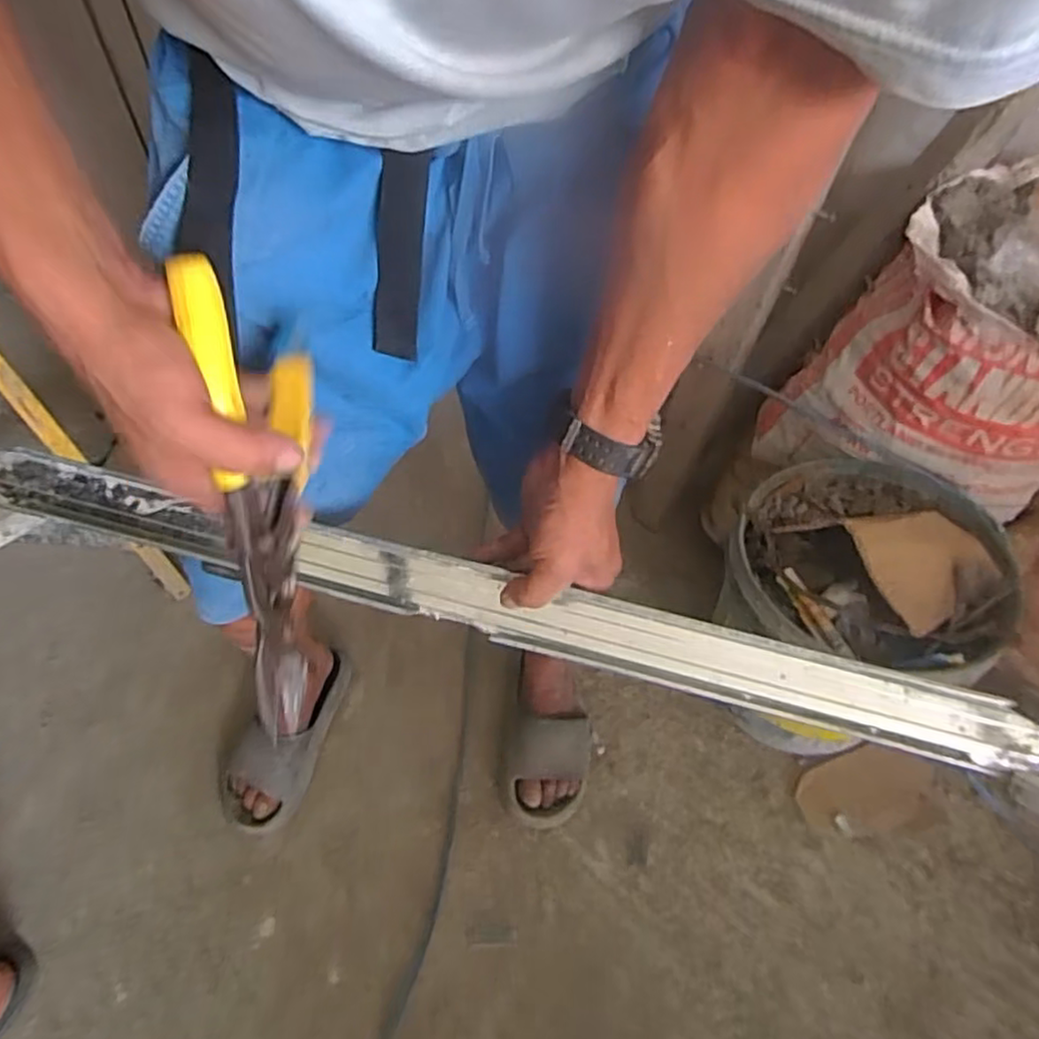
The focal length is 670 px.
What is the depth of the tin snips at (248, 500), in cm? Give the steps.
Edge pixels: (189, 252), (294, 735)
Physical size ≈ 28.0 cm
Apparent size = sqrt((294 - 189)^2 + (735 - 252)^2) = 494 px
Depth = focal length * physical size / apparent size = 670 * 28.0 / 494 = 38.0 cm
